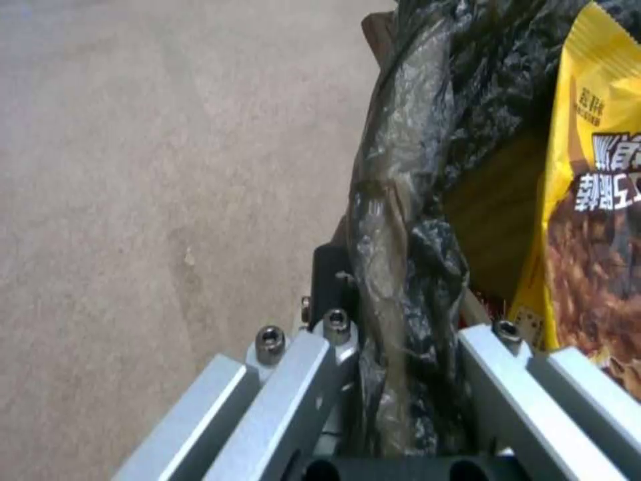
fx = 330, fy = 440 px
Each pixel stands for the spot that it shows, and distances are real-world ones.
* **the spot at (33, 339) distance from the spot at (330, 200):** 43.4 centimetres
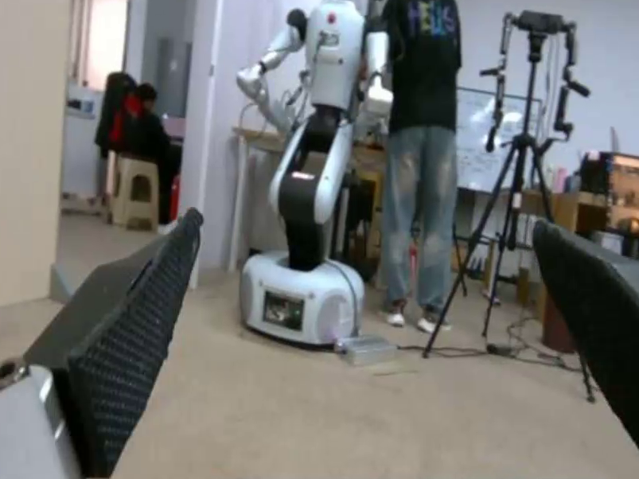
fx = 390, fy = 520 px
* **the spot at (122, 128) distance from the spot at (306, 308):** 274.9 centimetres
